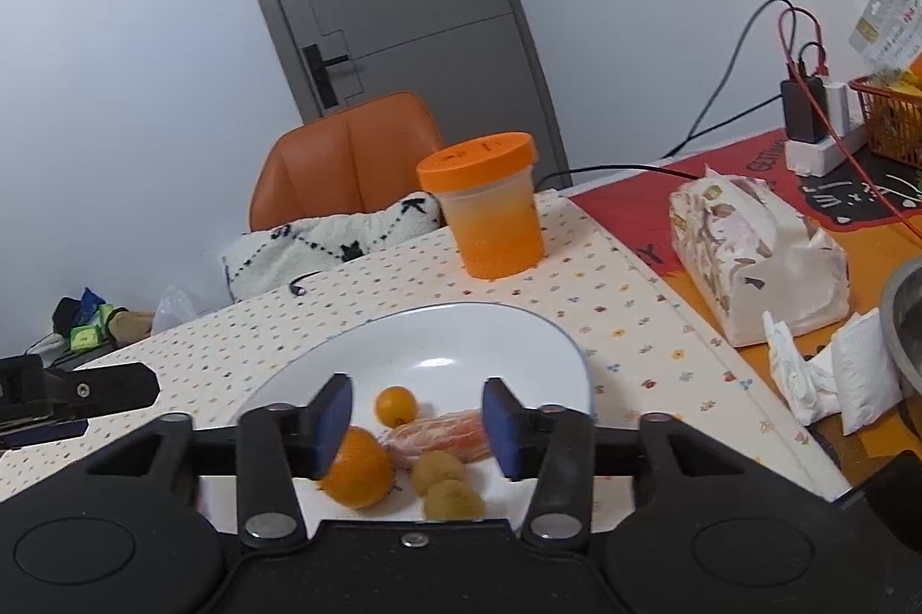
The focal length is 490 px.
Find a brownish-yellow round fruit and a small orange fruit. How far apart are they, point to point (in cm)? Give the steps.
Brownish-yellow round fruit: at (359, 478), depth ~ 20.5 cm
Small orange fruit: at (395, 404), depth ~ 26.1 cm
Difference in the image plane ~ 2.5 cm
Depth difference = 26.1 - 20.5 = 5.6 cm
Straight-line distance = sqrt(difference in the image plane**2 + depth difference**2) = sqrt(2.5**2 + 5.6**2) = 6.1 cm
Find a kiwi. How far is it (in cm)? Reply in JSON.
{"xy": [450, 501], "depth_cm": 18.5}
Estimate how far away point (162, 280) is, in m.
1.78
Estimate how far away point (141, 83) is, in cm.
150.7
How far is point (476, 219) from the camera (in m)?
0.39
